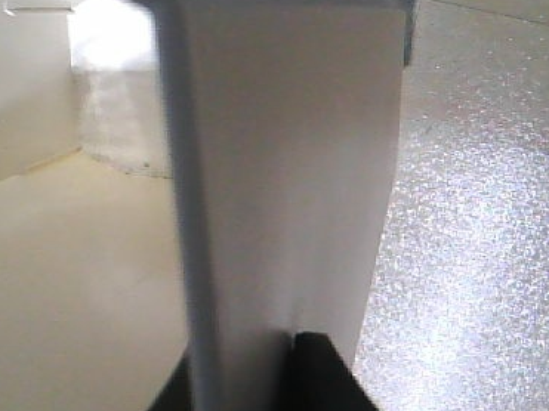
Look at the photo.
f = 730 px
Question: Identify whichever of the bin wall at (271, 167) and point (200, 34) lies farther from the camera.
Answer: bin wall at (271, 167)

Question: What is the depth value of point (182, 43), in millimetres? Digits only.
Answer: 61

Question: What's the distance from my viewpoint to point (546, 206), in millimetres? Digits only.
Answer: 730

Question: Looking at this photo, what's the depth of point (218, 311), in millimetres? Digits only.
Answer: 75

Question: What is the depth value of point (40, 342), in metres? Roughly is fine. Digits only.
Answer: 0.28

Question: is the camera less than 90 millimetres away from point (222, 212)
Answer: yes

